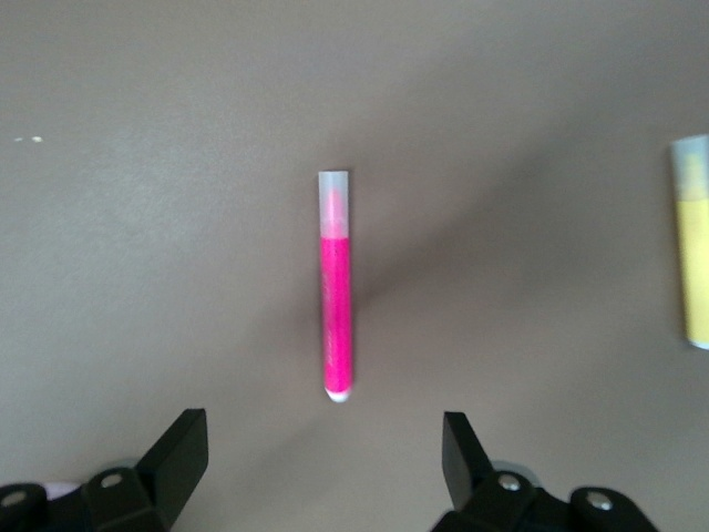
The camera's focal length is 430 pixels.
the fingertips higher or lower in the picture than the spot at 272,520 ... Higher
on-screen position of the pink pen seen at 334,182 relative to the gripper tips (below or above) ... Above
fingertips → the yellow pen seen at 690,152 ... 24.9 cm
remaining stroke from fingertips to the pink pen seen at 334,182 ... 7.7 cm
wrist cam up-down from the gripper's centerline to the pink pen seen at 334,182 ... Up by 9.7 cm
